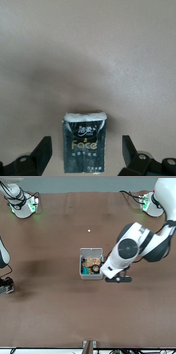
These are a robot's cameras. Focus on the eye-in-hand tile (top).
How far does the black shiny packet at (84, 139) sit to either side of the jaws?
0.3 centimetres left
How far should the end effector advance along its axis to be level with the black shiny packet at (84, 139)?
0.7 centimetres
